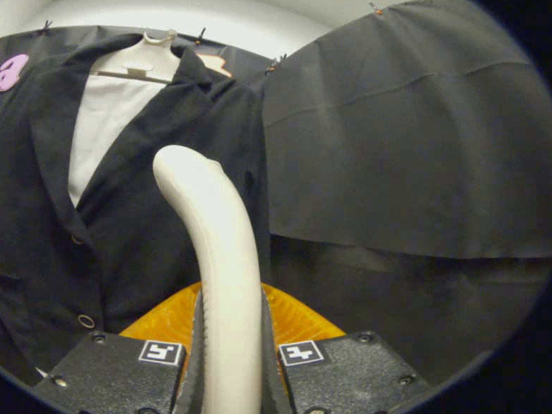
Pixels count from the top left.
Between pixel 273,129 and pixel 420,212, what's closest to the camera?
Pixel 420,212
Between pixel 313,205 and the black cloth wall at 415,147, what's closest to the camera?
The black cloth wall at 415,147
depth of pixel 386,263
36.5 centimeters
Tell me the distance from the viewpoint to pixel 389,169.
38.7 centimeters
